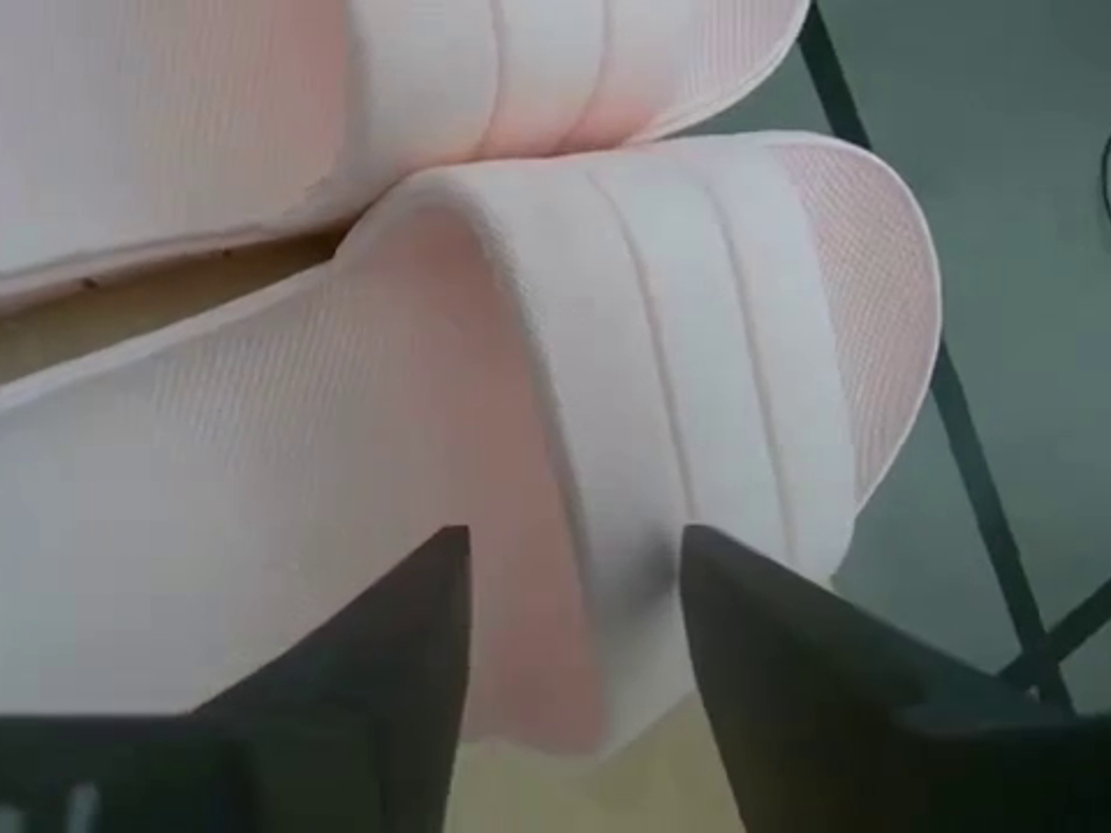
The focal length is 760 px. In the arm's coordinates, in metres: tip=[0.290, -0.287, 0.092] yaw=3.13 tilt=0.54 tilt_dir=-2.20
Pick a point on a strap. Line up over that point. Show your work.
Strap: pixel (649, 396)
Where the gripper would land: (575, 547)
Error right in the image ≈ 0.014 m
Error up in the image ≈ 0.023 m
Image right, in the arm's axes = (cos(yaw), sin(yaw)) = (cos(3.13), sin(3.13)) = (-1.000, 0.012)
Image up, in the arm's axes = (-sin(yaw), cos(yaw)) = (-0.012, -1.000)
Move = error right × image right + error up × image up = 0.014 × (-1.000, 0.012) + 0.023 × (-0.012, -1.000) = (-0.014, -0.023) m
Target = tip + move = (0.290, -0.287) + (-0.014, -0.023) = (0.276, -0.310) m
Distance to move = √((-0.014)² + (-0.023)²) = 0.027 m
Already lined up (within 0.02 m)? 0.027 ≥ 0.02, so no
